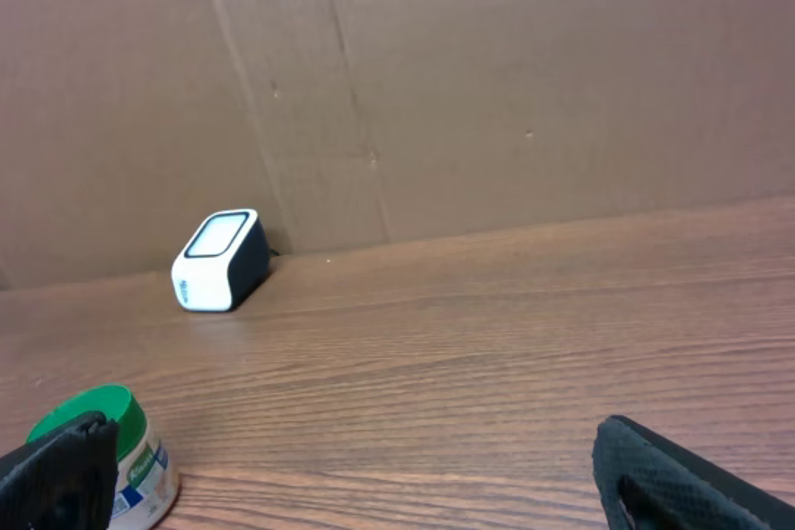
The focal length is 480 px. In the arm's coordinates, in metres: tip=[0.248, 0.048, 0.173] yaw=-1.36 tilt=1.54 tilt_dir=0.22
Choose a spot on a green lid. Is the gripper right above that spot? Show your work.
Green lid: pixel (108, 398)
Where the gripper would land: below the picture
Error right in the picture ≈ -0.201 m
Error up in the picture ≈ 0.173 m
Picture right, in the arm's axes = (cos(yaw), sin(yaw)) = (cos(-1.36), sin(-1.36)) = (0.209, -0.978)
Picture up, in the arm's axes = (-sin(yaw), cos(yaw)) = (0.978, 0.209)
Move = error right * picture right + error up * picture up = -0.201 * (0.209, -0.978) + 0.173 * (0.978, 0.209) = (0.127, 0.233) m
New position = tip + move = (0.248, 0.048) + (0.127, 0.233) = (0.375, 0.281) m
Distance to move = sqrt(0.127^2 + 0.233^2) = 0.265 m
Lined up (within 0.02 m)? 0.265 >= 0.02, so no
